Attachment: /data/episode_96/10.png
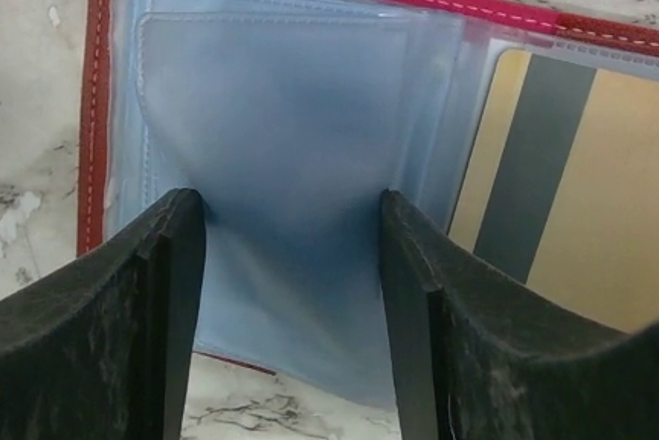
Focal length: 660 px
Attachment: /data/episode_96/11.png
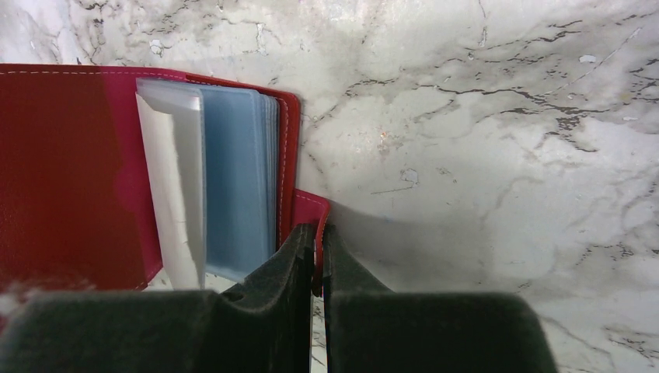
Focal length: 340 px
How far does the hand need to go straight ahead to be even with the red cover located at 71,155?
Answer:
About 10 millimetres
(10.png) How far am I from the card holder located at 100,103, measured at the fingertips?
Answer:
About 53 millimetres
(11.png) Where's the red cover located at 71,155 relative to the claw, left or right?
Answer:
Left
